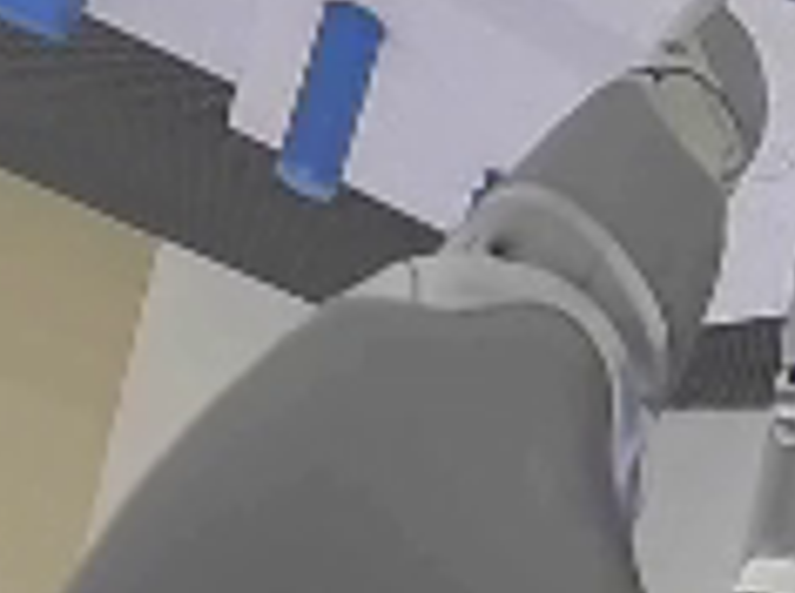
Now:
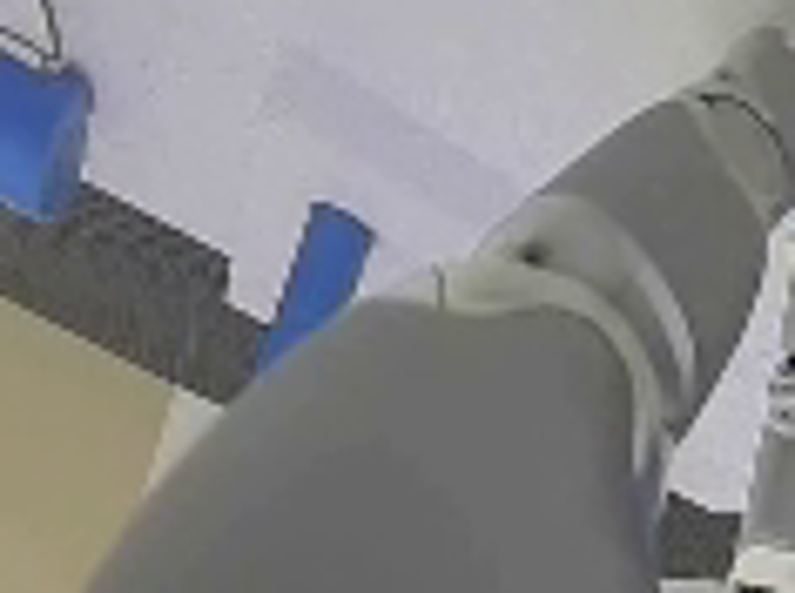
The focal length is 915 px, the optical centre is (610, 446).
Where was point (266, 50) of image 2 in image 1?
out of view
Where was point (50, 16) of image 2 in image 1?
out of view
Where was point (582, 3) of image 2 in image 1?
out of view
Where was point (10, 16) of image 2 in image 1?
out of view
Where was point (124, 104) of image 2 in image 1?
out of view
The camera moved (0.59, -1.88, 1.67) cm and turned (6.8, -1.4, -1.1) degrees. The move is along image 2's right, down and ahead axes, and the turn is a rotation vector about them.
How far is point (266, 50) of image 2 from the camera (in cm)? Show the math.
Same point in image 1: out of view, so can't triangulate
Depth ≈ 17.2 cm
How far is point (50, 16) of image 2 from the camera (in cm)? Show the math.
Same point in image 1: out of view, so can't triangulate
Depth ≈ 14.2 cm
